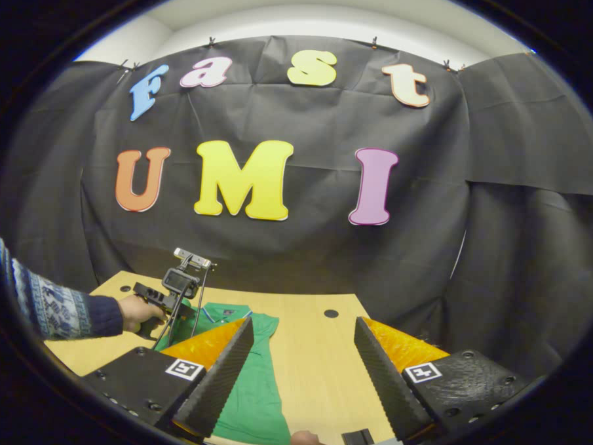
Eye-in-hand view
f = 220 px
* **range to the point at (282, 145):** 0.711 m
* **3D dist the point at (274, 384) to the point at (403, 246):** 0.715 m
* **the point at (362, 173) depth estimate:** 0.712 m
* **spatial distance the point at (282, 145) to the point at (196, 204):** 0.402 m
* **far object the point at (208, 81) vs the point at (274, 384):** The point at (208, 81)
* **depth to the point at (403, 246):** 0.761 m
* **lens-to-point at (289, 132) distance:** 0.707 m
